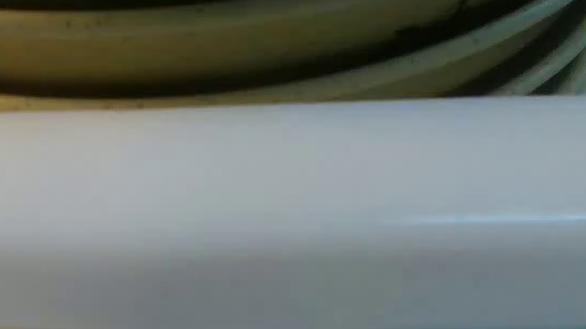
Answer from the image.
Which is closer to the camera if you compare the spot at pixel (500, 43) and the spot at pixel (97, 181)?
Pretty sure it's the spot at pixel (97, 181).
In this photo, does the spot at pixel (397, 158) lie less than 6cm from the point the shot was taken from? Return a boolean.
false
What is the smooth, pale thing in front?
Unclear; a glossy white surface
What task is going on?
The view is too close and blurry to tell what task is going on.
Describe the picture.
A blurry close-up shows a smooth whitish surface in front of curved, yellowish bands with dark gaps between them.
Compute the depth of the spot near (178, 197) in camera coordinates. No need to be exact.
Its depth is about 10cm.
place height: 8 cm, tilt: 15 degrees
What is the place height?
The place height is 8 cm.
